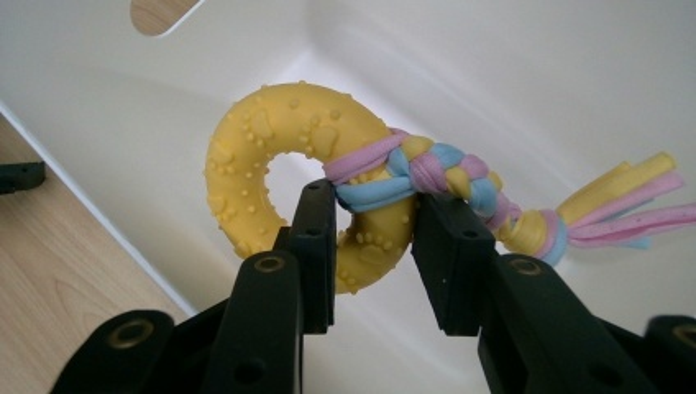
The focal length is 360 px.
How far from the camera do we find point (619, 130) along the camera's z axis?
0.186 m

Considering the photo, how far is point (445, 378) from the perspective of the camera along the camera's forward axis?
0.701 ft

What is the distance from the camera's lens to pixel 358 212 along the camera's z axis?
9.8 centimetres

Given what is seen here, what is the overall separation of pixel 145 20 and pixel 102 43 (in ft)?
0.514

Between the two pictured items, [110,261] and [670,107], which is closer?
[670,107]

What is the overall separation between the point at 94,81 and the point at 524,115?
9.13 inches

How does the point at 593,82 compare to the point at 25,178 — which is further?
the point at 25,178

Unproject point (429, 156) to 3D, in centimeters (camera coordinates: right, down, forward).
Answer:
(2.1, -1.0, 9.2)

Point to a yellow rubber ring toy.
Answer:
[263,155]

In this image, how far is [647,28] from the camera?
0.145 meters

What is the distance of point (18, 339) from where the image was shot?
0.229 metres

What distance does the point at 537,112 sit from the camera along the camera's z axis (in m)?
0.218

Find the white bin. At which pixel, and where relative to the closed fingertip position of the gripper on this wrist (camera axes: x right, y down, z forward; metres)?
(493,66), offset (0.080, -0.086, 0.104)

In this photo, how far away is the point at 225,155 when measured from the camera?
96 mm

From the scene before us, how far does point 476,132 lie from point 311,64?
0.125m

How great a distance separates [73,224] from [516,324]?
0.932 ft

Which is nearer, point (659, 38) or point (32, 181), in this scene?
point (659, 38)

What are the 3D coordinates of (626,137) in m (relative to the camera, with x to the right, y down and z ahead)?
(0.146, -0.031, 0.185)

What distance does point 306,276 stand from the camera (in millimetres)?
76
